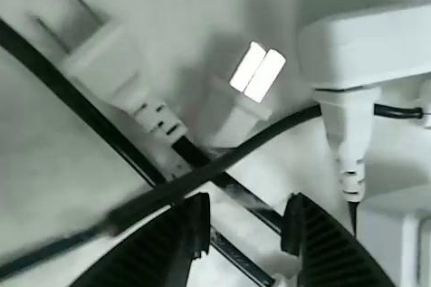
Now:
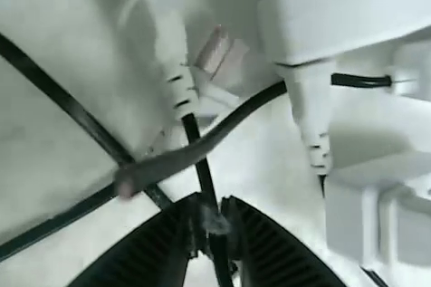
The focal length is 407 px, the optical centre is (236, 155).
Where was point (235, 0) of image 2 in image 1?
[274, 26]
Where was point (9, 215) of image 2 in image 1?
[20, 234]
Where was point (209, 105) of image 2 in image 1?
[243, 127]
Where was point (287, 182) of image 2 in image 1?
hidden
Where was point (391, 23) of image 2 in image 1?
out of view
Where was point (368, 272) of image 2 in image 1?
out of view
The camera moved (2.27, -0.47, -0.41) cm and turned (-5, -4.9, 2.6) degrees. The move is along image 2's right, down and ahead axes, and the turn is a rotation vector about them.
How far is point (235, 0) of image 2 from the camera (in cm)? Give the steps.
In image 1: (274, 26)
Lens distortion: small
Without the rotation = (274, 26) rotated by (5, 4.9, -2.6) degrees = (304, -19)
Disparity in x = 304 - 235 = 69 px
Pixels from centre = 304 - 236 = 68 px
Depth = (focal length * move right - pixels from centre * move ahead) / disparity = (407 * 2.27 - 68 * (-0.41)) / 69 = (923.89 - (-27.88)) / 69 = 951.77 / 69 = 13.8 cm
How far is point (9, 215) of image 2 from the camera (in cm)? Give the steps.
In image 1: (20, 234)
Lens distortion: small
Without the rotation = (20, 234) rotated by (5, 4.9, -2.6) degrees = (68, 204)
Disparity in x = 68 - 9 = 59 px
Pixels from centre = 68 - 236 = -168 px
Depth = (focal length * move right - pixels from centre * move ahead) / disparity = (407 * 2.27 - (-168) * (-0.41)) / 59 = (923.89 - 68.88) / 59 = 855.01 / 59 = 14.5 cm
